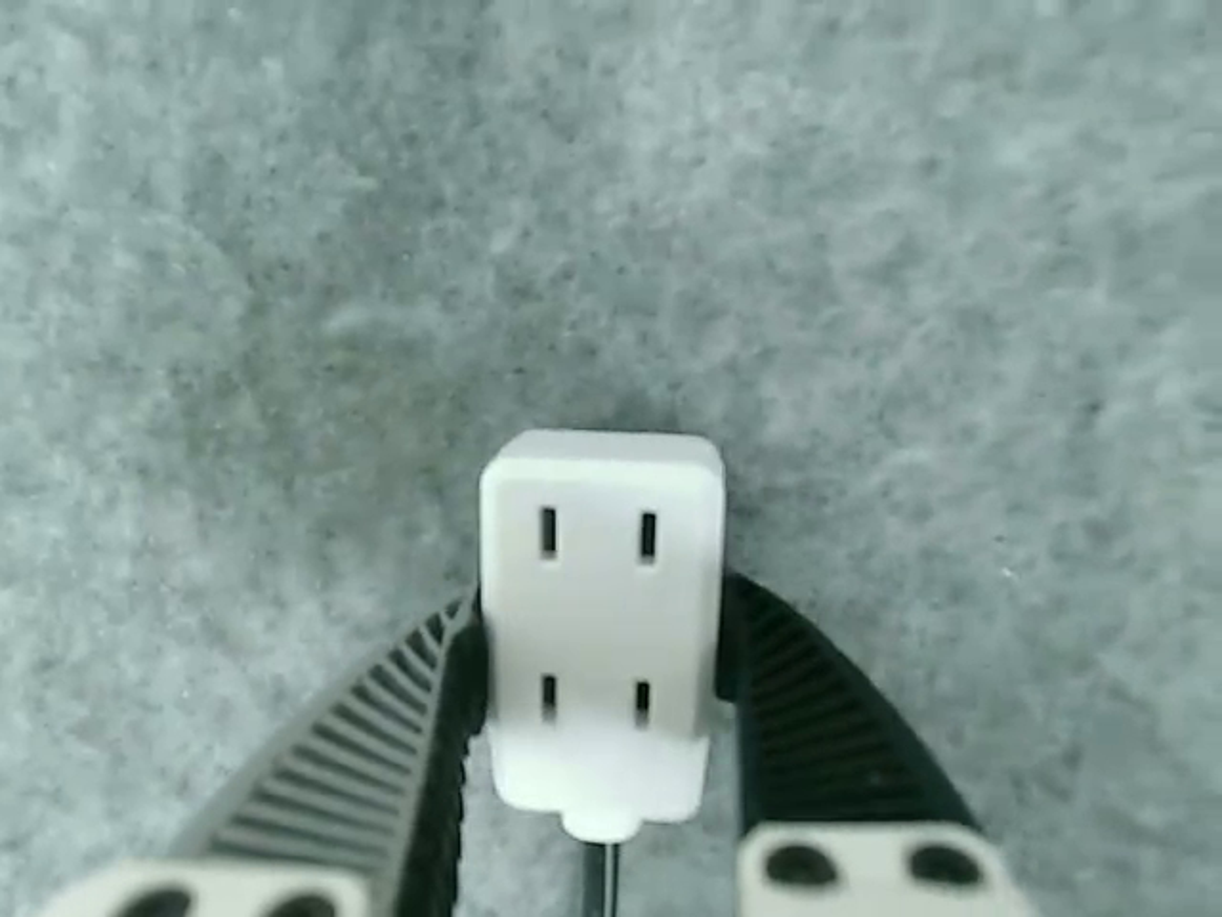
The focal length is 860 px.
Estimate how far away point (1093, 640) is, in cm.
11.9
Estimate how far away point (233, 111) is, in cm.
12.4
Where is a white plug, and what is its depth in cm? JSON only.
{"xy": [600, 524], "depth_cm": 10.5}
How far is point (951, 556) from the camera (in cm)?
12.0
